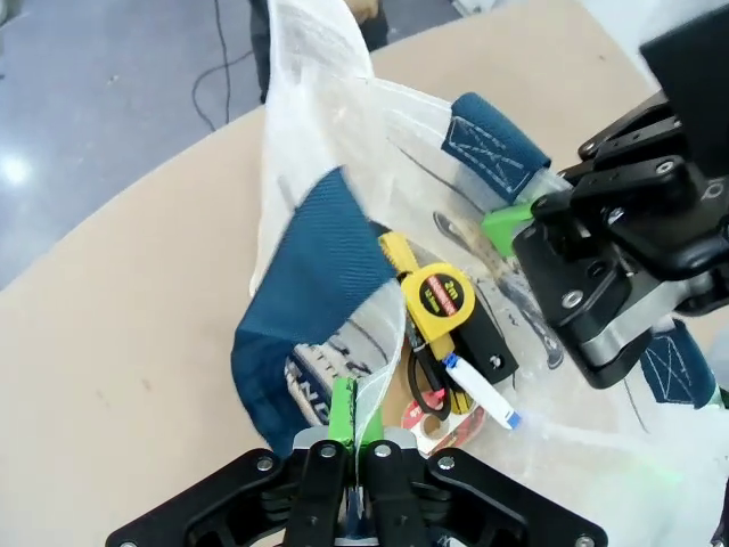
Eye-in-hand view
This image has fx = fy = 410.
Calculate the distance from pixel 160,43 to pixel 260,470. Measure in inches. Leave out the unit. 72
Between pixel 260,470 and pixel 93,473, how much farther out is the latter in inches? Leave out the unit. 10
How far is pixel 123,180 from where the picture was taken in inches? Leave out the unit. 50
